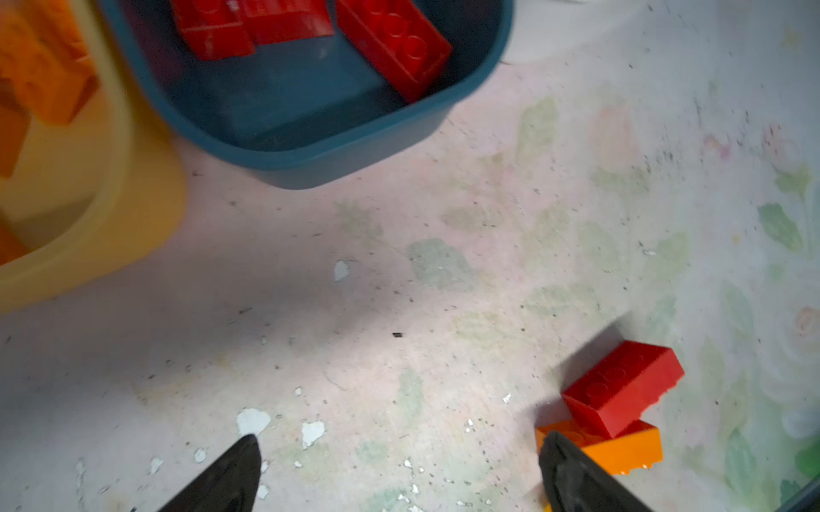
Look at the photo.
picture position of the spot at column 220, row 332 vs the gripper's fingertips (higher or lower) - Higher
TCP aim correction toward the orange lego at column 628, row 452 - Right: 140 mm; down: 79 mm
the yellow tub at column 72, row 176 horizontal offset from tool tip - Left: 172 mm
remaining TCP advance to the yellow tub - 100 mm
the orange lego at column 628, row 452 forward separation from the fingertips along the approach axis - 48 mm
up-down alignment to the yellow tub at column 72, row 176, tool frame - Up: 64 mm
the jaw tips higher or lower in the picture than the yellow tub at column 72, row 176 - Lower
